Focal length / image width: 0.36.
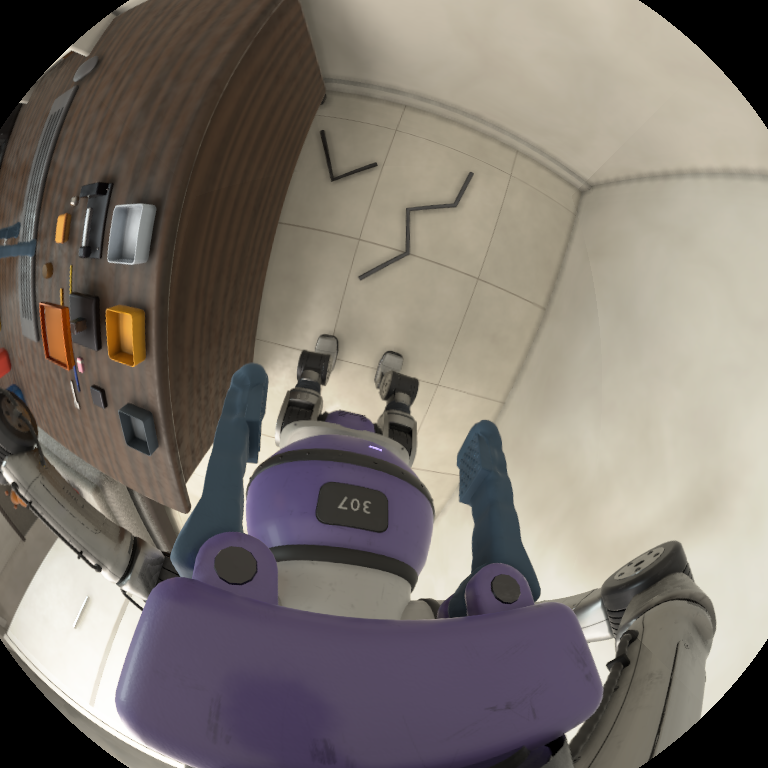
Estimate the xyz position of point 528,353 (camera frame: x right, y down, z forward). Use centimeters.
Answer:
(81.7, -17.2, 142.1)

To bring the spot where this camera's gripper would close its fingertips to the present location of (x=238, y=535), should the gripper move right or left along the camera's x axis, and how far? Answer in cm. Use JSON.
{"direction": "left", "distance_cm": 2.5}

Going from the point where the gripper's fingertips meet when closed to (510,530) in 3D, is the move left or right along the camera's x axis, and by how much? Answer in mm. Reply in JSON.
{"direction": "right", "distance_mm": 48}

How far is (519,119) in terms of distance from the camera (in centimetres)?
70.7

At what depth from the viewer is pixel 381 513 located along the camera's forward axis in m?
0.412

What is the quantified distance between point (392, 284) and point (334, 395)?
0.657 metres

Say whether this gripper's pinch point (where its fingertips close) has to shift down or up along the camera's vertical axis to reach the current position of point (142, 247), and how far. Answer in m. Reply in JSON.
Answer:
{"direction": "up", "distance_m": 0.279}

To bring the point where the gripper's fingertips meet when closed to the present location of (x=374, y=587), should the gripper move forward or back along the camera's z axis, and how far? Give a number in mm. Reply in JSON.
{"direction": "forward", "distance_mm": 181}

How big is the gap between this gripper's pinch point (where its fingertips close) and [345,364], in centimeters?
129.9

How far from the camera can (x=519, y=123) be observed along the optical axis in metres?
0.736

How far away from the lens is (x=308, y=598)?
0.910 feet

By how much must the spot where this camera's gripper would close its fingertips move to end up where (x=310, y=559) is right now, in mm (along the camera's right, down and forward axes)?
(-96, 230, 193)

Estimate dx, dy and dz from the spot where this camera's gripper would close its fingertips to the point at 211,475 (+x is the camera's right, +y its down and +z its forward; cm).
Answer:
(-4.0, 0.9, -7.2)

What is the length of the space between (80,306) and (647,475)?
1673mm

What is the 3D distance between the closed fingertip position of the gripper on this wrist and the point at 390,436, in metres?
0.761

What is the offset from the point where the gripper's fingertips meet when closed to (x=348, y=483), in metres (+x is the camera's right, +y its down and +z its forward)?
(-0.052, 0.150, 0.307)

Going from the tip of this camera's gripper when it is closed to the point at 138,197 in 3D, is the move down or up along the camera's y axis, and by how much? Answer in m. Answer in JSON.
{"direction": "up", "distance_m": 0.400}

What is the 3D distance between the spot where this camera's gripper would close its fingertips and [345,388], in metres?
1.353

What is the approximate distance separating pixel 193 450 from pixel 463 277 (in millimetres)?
1366

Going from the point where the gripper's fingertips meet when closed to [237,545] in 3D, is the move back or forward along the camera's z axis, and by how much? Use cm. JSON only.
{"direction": "back", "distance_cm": 8.8}
